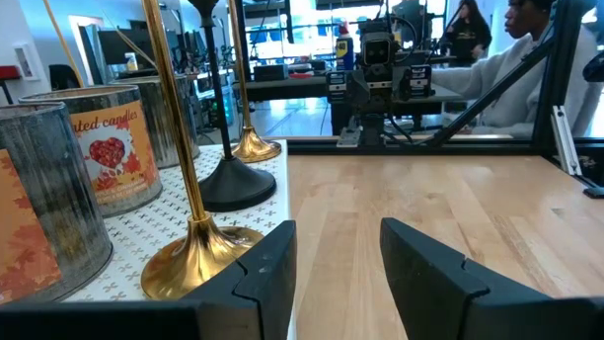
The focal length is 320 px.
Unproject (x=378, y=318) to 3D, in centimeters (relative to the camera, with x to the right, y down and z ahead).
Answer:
(7.4, 14.4, 30.5)

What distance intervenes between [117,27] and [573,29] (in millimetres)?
4211

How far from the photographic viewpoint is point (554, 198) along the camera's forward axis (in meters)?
0.50

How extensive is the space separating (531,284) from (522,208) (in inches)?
7.39

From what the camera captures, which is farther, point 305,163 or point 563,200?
point 305,163

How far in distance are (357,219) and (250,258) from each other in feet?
1.38

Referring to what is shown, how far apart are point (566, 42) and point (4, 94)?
14.331 feet

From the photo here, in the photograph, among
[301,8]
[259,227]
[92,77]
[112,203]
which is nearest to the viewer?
[259,227]

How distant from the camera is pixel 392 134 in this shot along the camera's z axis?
778 mm

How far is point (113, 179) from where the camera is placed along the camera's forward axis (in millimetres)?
235

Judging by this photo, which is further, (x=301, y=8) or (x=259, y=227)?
(x=301, y=8)

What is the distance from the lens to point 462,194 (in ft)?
1.77

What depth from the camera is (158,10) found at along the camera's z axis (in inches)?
5.21

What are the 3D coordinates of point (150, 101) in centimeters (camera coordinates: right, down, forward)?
(-14.9, -6.7, 31.5)

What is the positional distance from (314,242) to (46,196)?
1.083 ft

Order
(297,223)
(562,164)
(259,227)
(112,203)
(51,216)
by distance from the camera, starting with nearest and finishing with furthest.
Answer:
(51,216), (259,227), (112,203), (297,223), (562,164)

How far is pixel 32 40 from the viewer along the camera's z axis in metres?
3.25

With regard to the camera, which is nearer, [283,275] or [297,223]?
[283,275]

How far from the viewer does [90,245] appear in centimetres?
17.0

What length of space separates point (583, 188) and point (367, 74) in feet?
1.37

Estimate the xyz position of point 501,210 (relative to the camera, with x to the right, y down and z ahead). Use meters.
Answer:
(0.306, 0.061, 0.480)

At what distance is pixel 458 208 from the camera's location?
1.626ft

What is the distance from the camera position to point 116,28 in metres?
3.60
